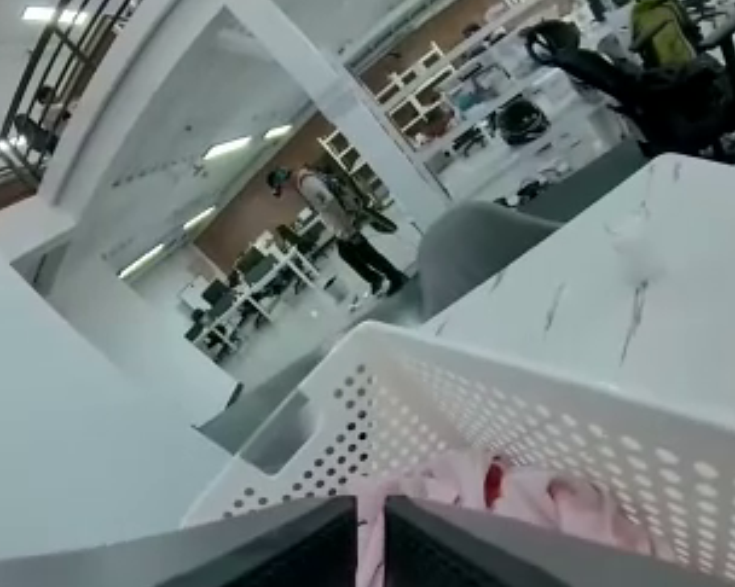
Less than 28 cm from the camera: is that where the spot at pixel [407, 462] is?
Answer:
Nope
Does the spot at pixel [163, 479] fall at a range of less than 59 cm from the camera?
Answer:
Nope
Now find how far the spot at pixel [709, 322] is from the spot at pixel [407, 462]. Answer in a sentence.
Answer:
It comes to 36.2 cm.
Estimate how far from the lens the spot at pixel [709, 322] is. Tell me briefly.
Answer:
Estimated at 30.2 cm.
